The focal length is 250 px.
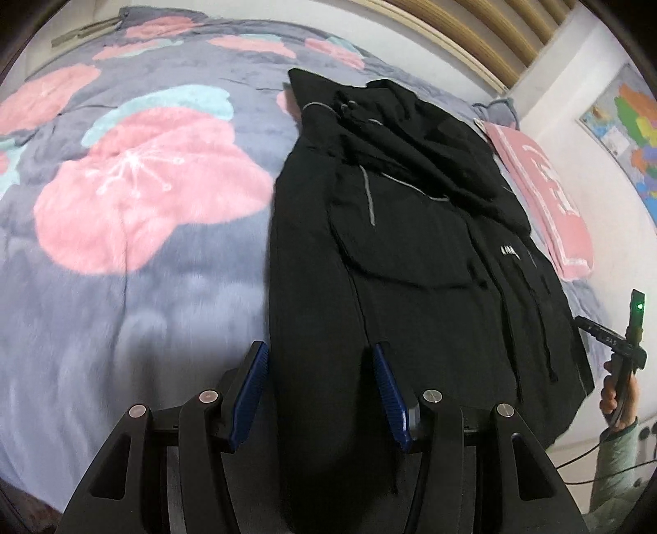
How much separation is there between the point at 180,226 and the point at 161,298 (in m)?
0.050

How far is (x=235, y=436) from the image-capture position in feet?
0.201

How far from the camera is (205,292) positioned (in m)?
0.131

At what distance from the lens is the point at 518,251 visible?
0.309 meters

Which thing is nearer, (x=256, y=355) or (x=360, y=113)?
(x=256, y=355)

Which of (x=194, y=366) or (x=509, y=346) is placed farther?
(x=509, y=346)

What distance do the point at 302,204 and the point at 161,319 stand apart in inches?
4.66

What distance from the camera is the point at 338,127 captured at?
0.233 metres

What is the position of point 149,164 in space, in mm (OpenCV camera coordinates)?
(-142, -95, 156)

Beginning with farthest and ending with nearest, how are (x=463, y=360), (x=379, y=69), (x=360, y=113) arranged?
(x=379, y=69), (x=360, y=113), (x=463, y=360)

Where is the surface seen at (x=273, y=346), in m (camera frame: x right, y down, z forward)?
(-0.025, 0.032, 0.123)

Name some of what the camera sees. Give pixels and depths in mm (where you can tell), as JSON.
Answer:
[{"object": "slatted wooden headboard", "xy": [492, 36]}, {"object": "coloured map", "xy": [628, 135]}, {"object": "grey plush blanket", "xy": [135, 295], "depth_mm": 113}]

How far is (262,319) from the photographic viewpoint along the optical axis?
13.6cm

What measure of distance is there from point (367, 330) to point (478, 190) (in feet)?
0.867

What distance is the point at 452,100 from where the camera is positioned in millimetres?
754

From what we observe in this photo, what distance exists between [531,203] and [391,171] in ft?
2.228

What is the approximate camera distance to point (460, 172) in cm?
25.9

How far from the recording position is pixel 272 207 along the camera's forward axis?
178 mm
